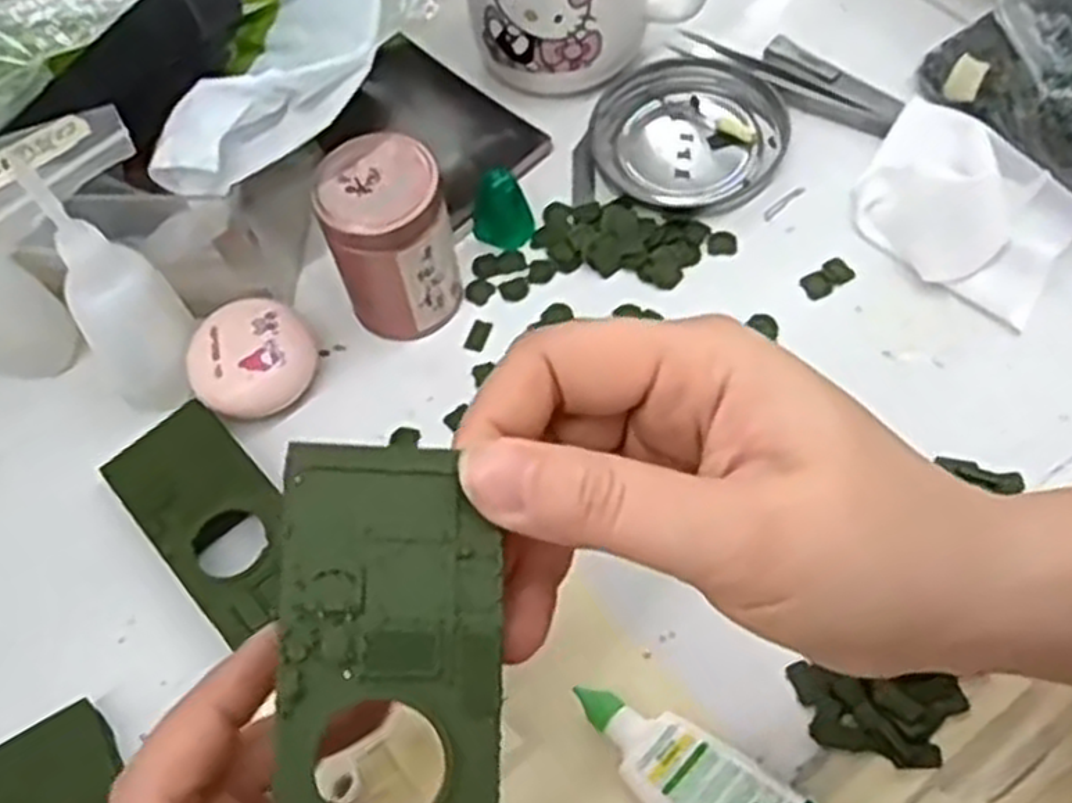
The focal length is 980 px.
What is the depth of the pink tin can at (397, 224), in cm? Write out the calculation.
Opposite edges: (364, 134), (408, 340)
Real size ~ 7.8 cm
Apparent size = sqrt((408 - 364)**2 + (340 - 134)**2) = 211 px
Distance = focal length * real size / apparent size = 980 * 7.8 / 211 = 36.2 cm
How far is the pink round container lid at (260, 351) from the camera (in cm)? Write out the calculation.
Opposite edges: (186, 359), (319, 359)
Real size ~ 5.0 cm
Apparent size = 319 - 186 = 133 px
Distance = focal length * real size / apparent size = 980 * 5.0 / 133 = 36.8 cm
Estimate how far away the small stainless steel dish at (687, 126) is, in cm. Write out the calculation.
Opposite edges: (586, 135), (789, 135)
Real size ~ 8.5 cm
Apparent size = 789 - 586 = 203 px
Distance = focal length * real size / apparent size = 980 * 8.5 / 203 = 41.0 cm
